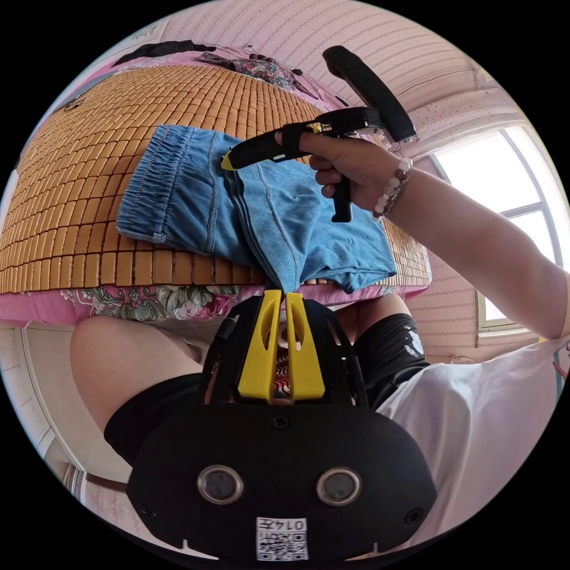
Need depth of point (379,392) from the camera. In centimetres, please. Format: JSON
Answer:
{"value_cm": 23.5}
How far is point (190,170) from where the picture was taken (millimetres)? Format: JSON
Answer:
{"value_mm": 151}
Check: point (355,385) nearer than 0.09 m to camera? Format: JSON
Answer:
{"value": true}
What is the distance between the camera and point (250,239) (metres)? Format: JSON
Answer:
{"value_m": 0.181}
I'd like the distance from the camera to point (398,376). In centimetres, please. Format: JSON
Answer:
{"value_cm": 24.3}
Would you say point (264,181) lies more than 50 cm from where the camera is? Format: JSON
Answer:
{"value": false}
